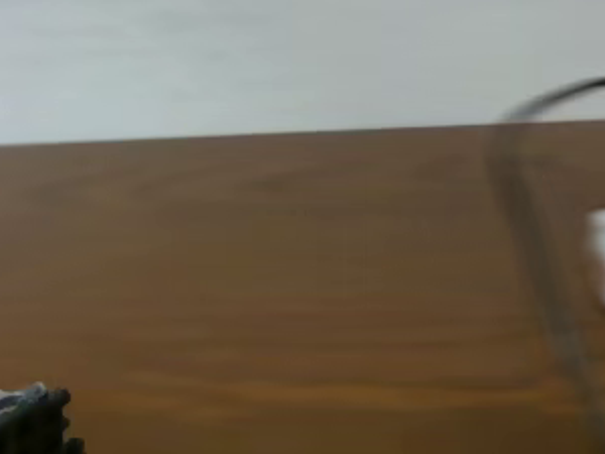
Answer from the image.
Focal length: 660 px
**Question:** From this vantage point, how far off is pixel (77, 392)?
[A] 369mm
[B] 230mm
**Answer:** A

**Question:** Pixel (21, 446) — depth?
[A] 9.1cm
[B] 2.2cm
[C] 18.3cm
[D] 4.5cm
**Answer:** A

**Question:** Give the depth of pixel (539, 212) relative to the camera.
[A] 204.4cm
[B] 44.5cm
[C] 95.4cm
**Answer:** B

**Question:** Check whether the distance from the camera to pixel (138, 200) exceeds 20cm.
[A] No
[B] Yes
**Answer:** B

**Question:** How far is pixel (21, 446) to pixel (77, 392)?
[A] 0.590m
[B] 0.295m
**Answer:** B

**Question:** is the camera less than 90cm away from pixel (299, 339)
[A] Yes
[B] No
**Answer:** A

